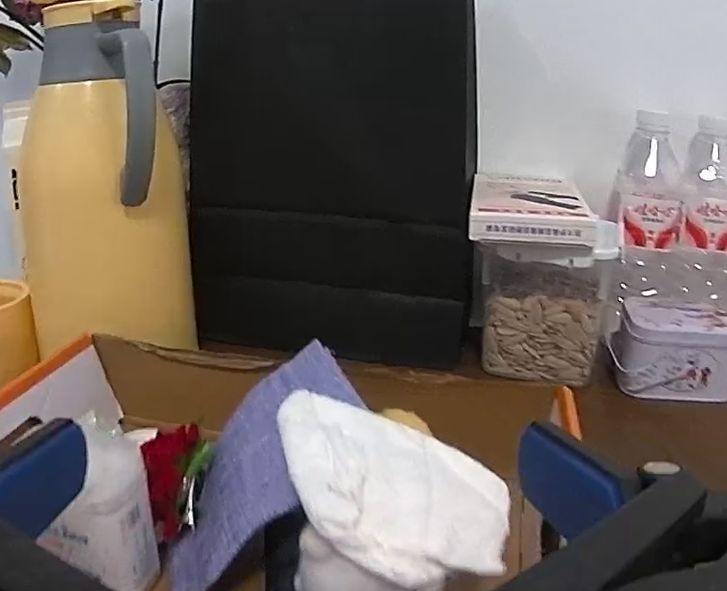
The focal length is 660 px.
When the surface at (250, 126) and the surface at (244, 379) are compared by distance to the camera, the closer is the surface at (244, 379).
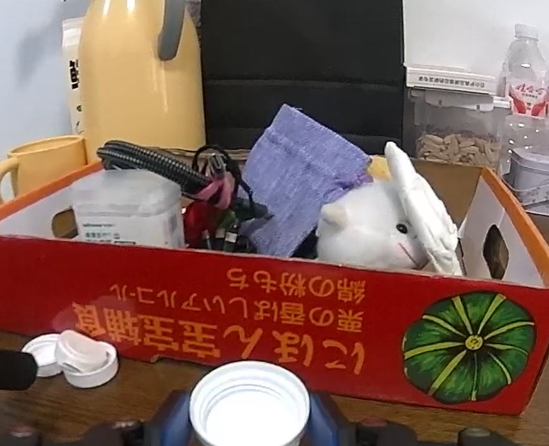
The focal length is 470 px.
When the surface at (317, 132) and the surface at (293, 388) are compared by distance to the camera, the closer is the surface at (293, 388).
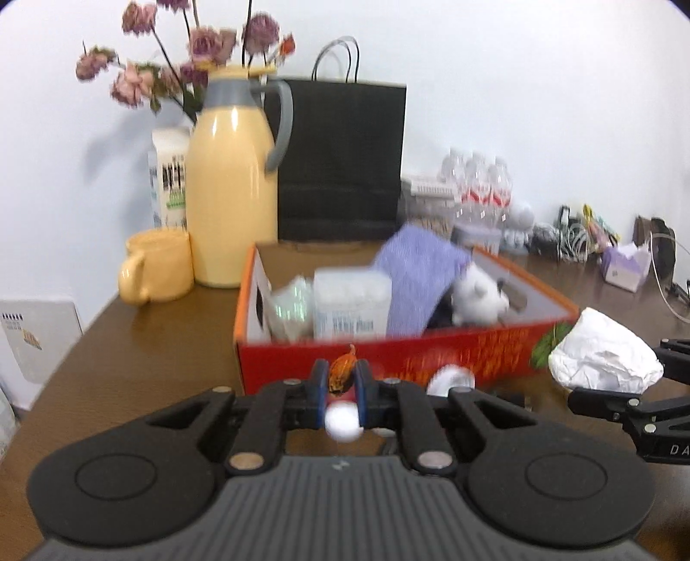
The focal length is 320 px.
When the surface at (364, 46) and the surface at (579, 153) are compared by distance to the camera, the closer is the surface at (364, 46).
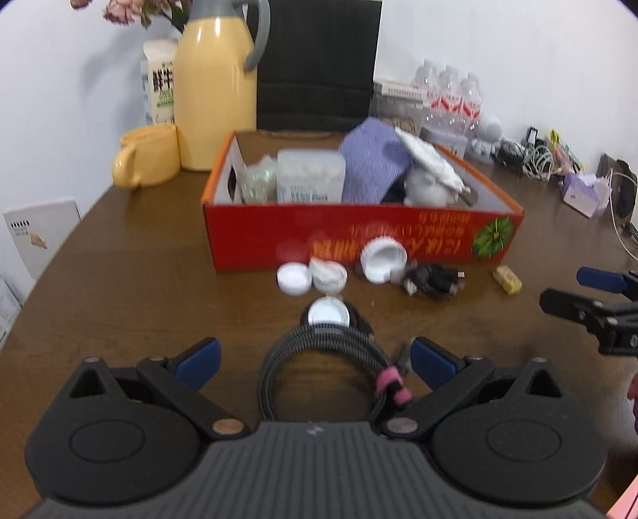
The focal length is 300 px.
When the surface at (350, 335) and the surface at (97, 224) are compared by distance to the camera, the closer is the surface at (350, 335).
